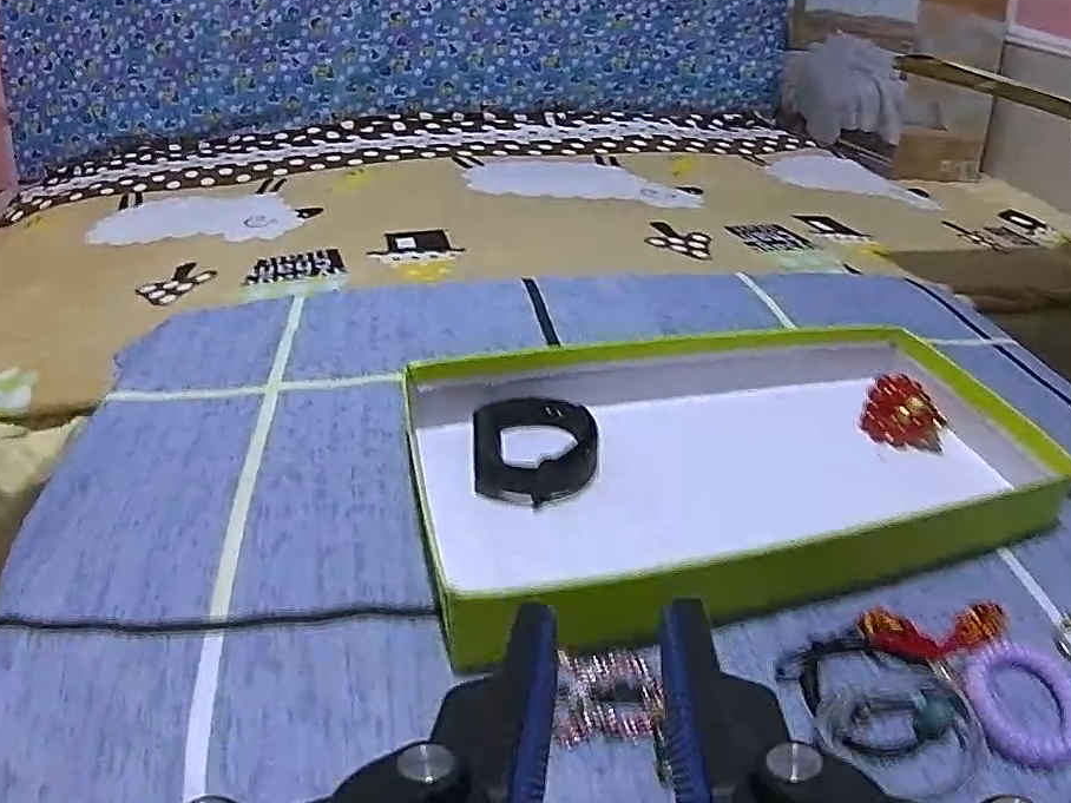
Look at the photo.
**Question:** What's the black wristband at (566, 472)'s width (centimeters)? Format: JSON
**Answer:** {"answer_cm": 5.0}

